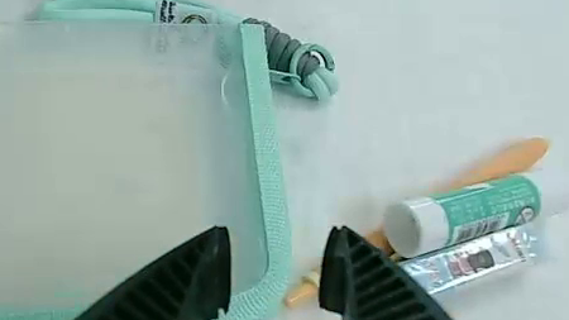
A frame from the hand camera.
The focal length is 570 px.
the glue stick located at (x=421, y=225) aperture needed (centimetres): 2
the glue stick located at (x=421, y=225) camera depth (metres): 0.20
